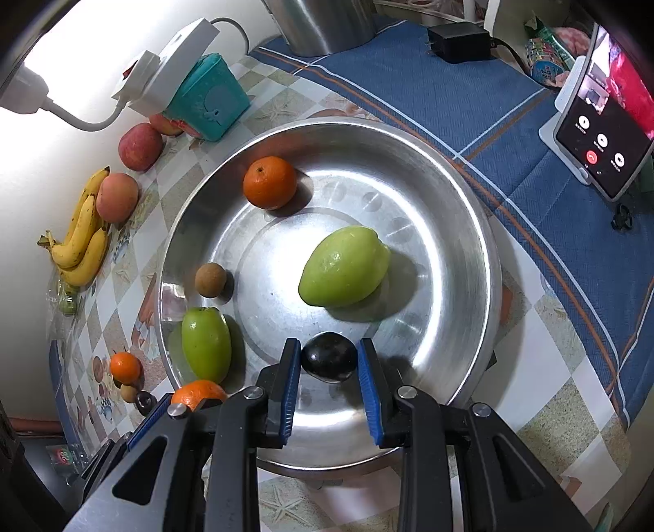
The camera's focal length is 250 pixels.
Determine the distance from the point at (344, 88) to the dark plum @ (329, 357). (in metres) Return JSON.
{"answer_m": 0.241}
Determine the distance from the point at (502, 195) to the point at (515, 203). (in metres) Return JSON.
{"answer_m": 0.011}
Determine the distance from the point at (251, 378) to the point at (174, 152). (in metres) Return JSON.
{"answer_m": 0.305}
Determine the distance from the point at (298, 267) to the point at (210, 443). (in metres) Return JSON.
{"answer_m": 0.126}
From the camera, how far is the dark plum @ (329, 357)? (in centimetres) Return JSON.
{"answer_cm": 11.3}
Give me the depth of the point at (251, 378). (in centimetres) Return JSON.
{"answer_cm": 16.7}
